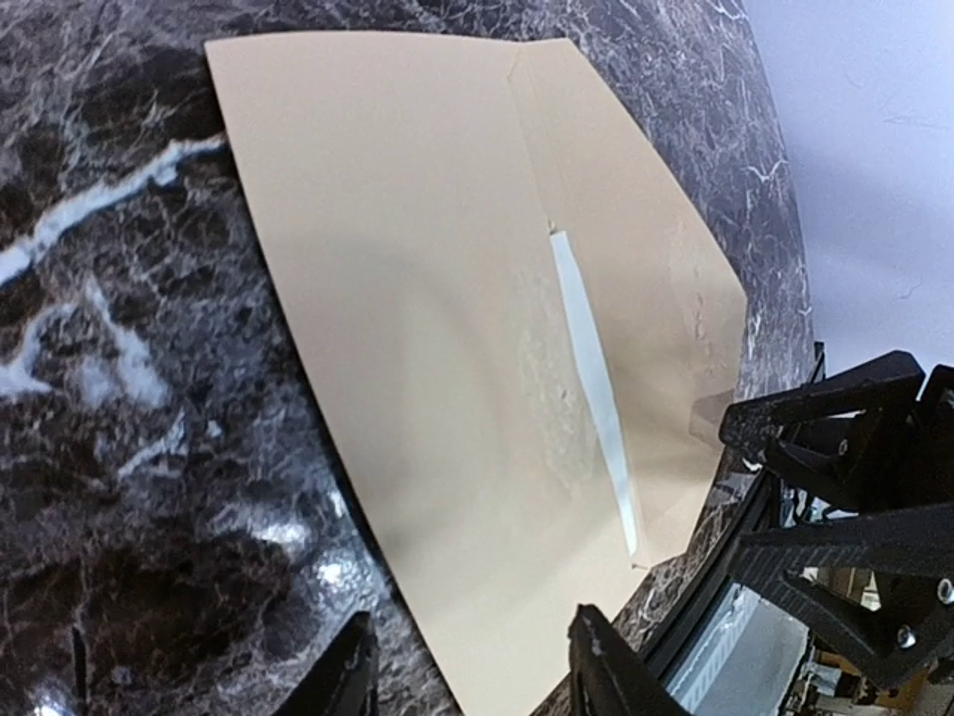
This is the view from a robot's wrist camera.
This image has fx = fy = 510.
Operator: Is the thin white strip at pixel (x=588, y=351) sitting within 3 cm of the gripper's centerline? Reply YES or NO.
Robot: NO
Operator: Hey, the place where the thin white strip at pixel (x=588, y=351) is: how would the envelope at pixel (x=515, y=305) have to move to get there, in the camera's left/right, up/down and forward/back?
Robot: right by 2.6 cm; down by 1.3 cm; forward by 2.2 cm
